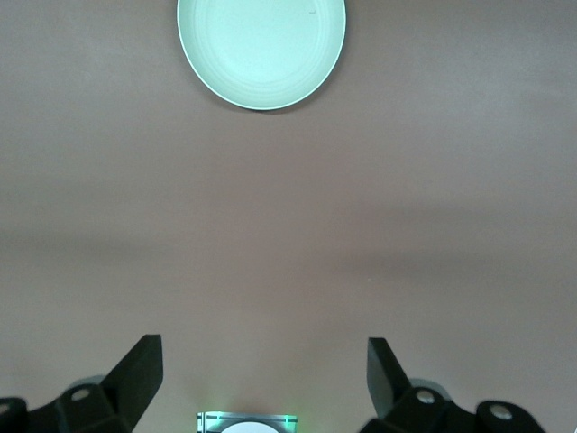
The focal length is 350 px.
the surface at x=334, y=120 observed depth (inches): 21
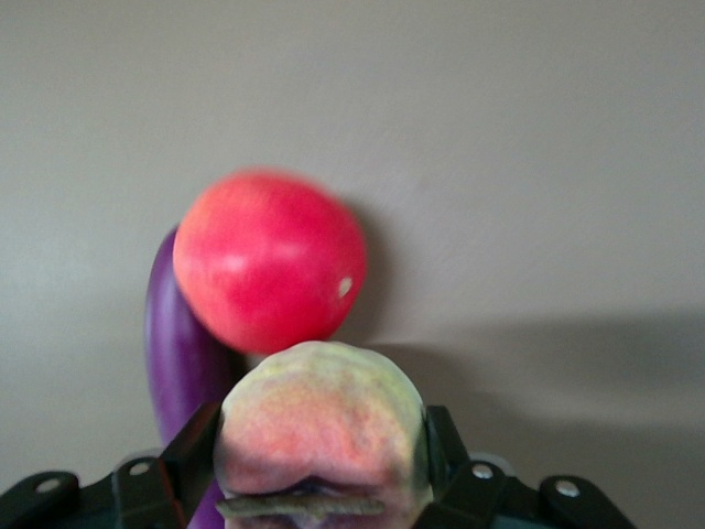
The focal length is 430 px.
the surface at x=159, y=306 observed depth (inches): 8
